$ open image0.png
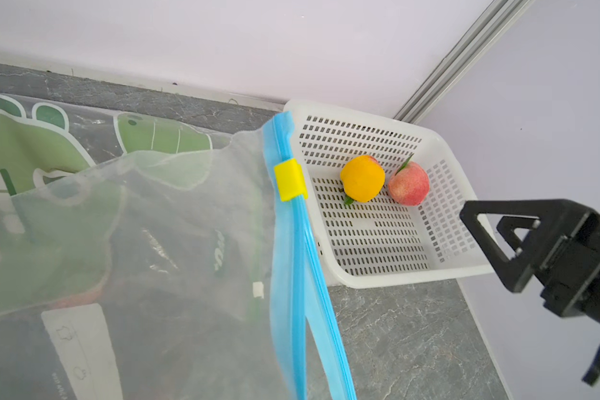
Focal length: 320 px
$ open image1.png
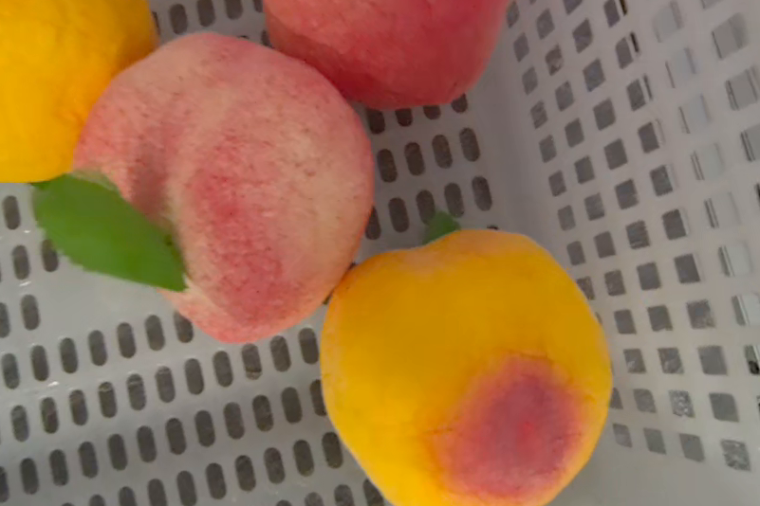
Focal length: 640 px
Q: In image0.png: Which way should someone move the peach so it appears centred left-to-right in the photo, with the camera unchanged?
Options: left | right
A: left
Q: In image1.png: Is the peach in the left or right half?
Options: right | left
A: left
